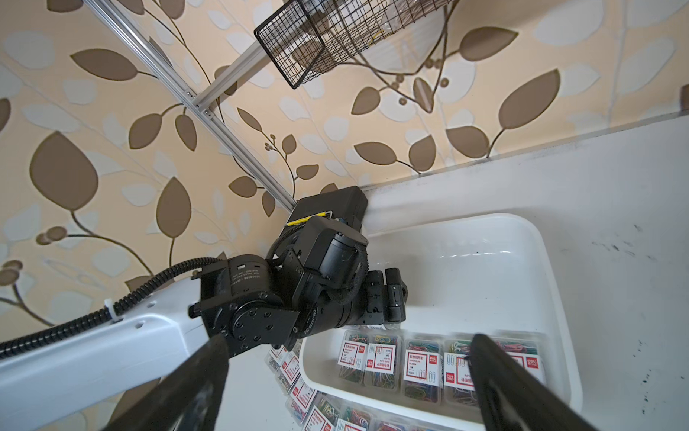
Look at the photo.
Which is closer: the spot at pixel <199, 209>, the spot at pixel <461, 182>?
the spot at pixel <461, 182>
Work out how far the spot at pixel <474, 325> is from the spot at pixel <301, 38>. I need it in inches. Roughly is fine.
22 inches
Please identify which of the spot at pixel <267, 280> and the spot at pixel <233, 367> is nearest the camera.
the spot at pixel <267, 280>
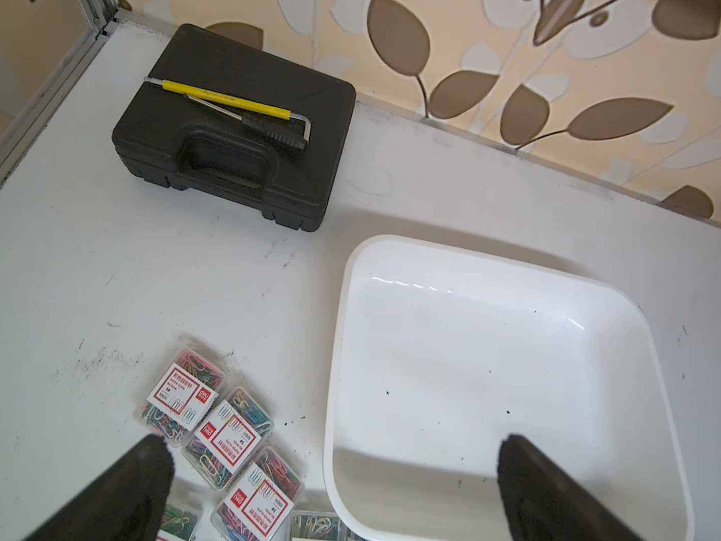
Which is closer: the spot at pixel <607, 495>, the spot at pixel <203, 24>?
the spot at pixel <607, 495>
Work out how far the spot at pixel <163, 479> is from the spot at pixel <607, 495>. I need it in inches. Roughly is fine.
19 inches
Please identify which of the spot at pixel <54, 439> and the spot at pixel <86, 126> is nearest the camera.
the spot at pixel <54, 439>
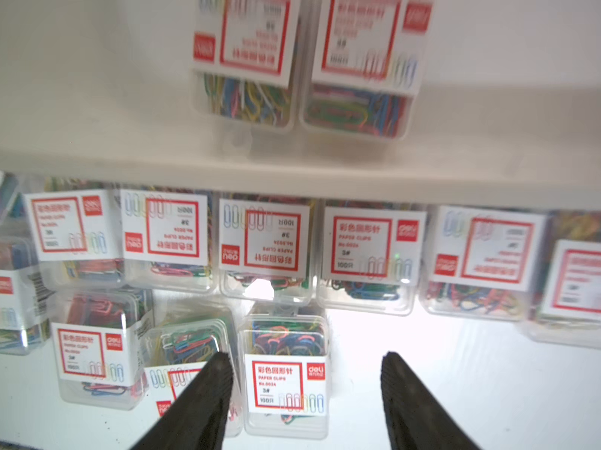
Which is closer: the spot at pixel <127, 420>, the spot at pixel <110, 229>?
the spot at pixel <110, 229>
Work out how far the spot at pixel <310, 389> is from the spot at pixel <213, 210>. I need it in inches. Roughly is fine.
4 inches
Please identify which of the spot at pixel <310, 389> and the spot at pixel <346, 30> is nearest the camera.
the spot at pixel <346, 30>
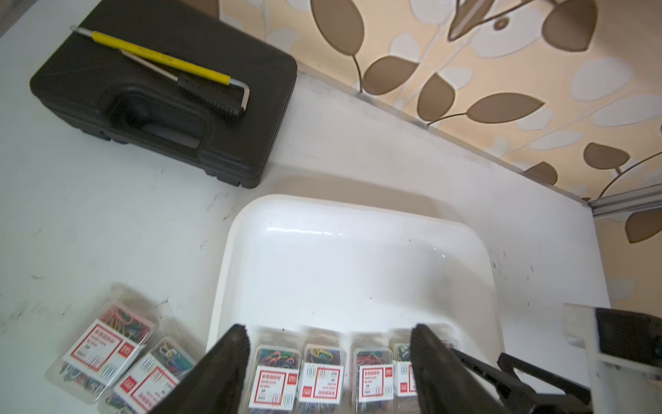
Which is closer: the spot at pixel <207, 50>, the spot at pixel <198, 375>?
the spot at pixel <198, 375>
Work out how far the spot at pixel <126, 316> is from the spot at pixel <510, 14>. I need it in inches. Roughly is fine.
22 inches
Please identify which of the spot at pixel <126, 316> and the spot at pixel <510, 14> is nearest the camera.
the spot at pixel <126, 316>
